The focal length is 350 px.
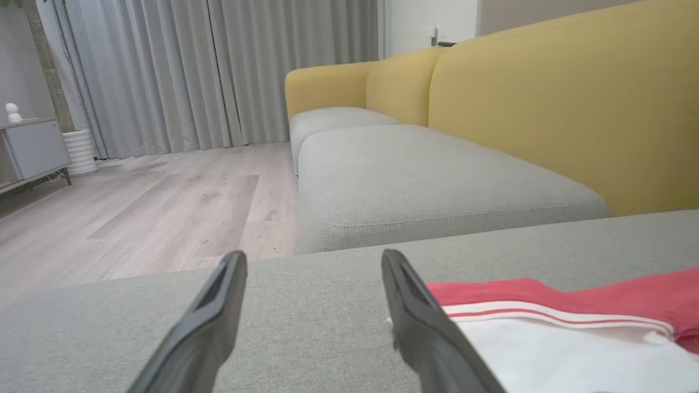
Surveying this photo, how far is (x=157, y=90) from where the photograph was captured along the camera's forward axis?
328.4 centimetres

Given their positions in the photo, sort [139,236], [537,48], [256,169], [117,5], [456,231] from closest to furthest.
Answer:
[456,231] → [537,48] → [139,236] → [256,169] → [117,5]

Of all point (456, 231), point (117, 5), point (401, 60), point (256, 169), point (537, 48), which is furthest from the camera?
point (117, 5)

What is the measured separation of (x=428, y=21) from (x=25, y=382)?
2556 millimetres

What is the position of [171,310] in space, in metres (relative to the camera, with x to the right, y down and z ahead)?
(-0.166, 0.106, 0.296)

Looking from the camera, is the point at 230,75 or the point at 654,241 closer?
the point at 654,241

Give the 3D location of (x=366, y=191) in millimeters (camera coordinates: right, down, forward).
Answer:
(30, -9, 672)

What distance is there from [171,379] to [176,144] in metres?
3.86

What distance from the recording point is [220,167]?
8.718ft

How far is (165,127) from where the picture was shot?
3388mm

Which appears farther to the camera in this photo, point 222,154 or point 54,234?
point 222,154

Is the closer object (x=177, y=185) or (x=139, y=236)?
(x=139, y=236)

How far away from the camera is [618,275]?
1.032ft

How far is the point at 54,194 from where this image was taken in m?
2.18

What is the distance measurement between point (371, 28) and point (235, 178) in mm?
2142

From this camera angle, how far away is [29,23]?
2575 mm

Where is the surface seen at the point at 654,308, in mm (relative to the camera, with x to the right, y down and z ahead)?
(193, 71, 224)

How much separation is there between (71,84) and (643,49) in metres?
4.09

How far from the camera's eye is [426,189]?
66.6 centimetres

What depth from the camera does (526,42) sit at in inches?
39.62

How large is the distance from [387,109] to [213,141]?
2103mm

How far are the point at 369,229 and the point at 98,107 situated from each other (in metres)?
3.76

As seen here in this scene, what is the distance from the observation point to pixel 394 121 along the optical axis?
1841mm
